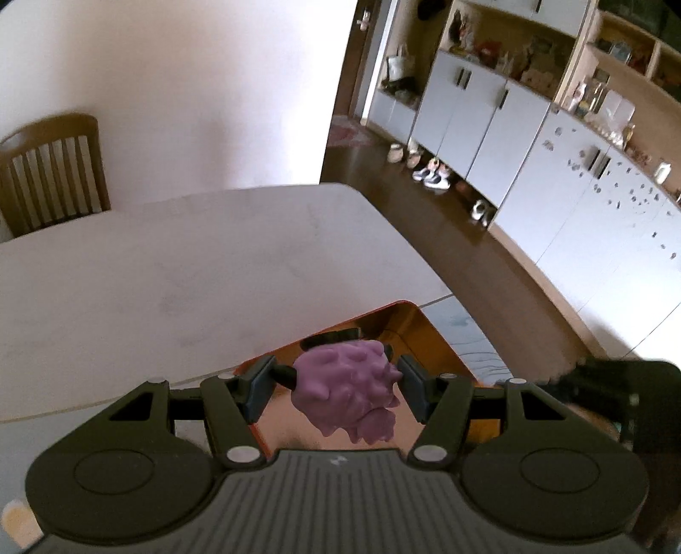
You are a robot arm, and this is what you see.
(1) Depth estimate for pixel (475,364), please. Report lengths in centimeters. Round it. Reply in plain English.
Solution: In this image, the depth of pixel (475,364) is roughly 34cm.
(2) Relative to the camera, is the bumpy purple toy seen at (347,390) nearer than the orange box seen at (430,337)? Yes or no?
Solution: Yes
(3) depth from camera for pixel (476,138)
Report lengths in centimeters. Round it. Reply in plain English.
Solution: The distance from the camera to pixel (476,138) is 180cm.
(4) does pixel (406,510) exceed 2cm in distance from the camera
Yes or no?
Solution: Yes
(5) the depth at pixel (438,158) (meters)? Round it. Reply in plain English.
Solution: The depth of pixel (438,158) is 2.17m.
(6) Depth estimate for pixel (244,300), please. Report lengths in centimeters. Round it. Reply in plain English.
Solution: Pixel (244,300) is at a depth of 34cm.
